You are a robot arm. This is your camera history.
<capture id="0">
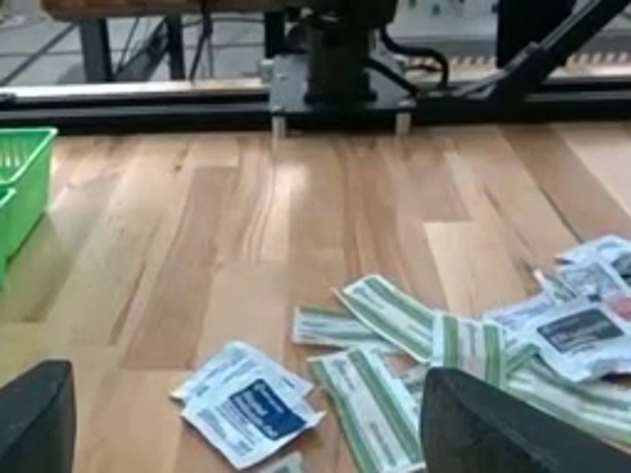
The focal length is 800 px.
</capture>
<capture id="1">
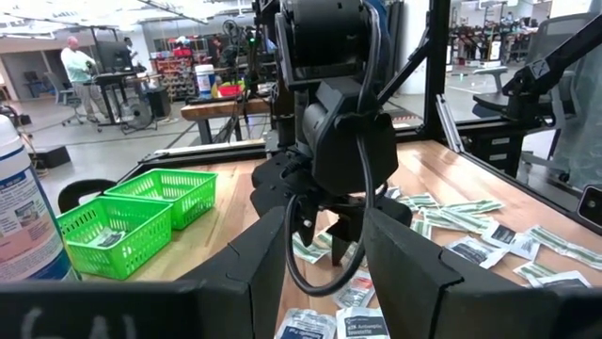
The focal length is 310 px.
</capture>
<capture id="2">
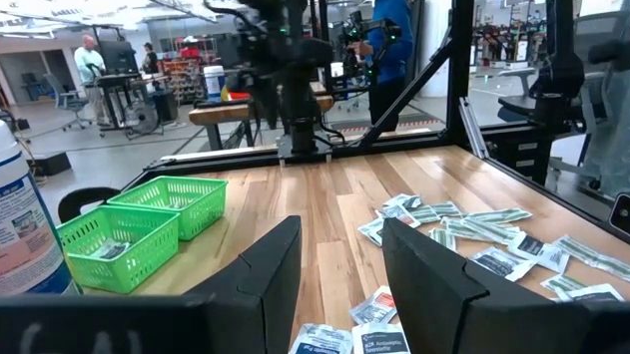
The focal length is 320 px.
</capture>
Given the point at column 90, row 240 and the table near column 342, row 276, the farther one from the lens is the point at column 90, row 240.
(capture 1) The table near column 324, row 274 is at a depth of 14 inches.
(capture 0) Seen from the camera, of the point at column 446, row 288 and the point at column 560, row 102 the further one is the point at column 560, row 102.
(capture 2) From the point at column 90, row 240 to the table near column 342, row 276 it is 14 inches.
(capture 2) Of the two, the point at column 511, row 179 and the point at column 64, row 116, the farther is the point at column 64, row 116.
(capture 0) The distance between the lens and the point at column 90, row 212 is 23 inches.
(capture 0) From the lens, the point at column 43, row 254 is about 21 inches away.
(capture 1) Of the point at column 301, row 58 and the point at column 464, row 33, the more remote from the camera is the point at column 464, row 33.
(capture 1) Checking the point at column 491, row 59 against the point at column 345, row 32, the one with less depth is the point at column 345, row 32.
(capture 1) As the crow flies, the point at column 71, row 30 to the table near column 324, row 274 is 223 inches.
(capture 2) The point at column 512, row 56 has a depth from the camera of 169 inches.
